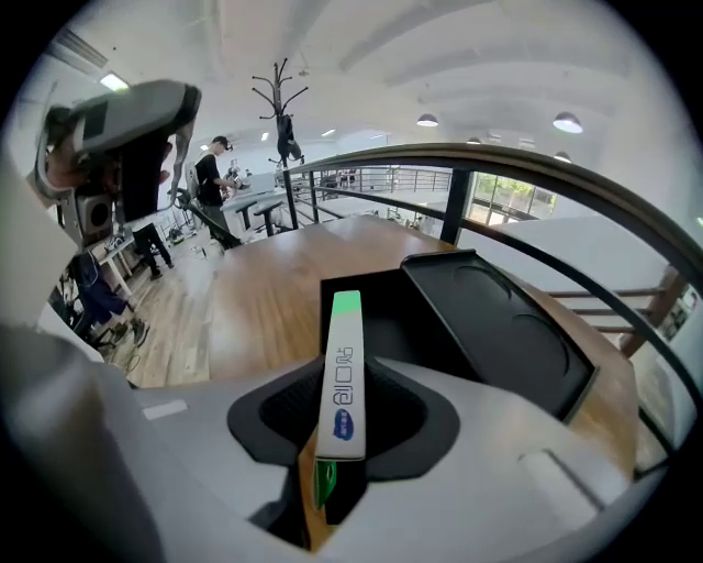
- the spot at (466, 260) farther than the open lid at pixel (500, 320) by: 10 centimetres
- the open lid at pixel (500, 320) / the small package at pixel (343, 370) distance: 17 centimetres
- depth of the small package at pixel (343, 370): 9 centimetres
